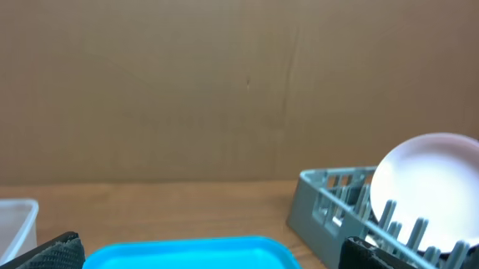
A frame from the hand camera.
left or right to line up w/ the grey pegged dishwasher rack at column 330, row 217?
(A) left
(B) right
(B) right
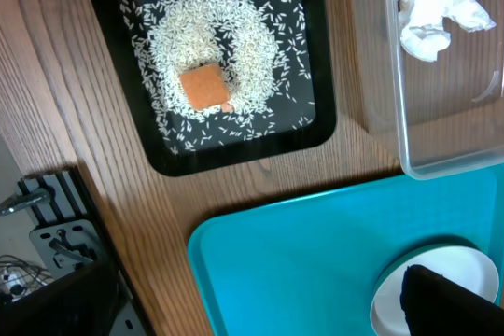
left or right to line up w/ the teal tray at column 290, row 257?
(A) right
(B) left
(A) right
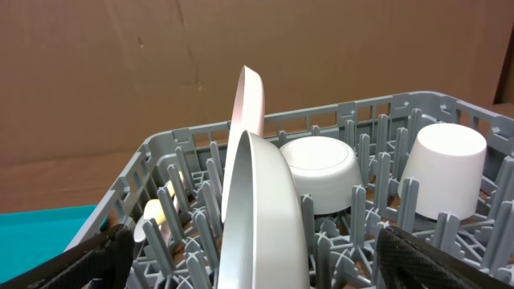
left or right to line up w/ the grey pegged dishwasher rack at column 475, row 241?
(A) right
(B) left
(A) right
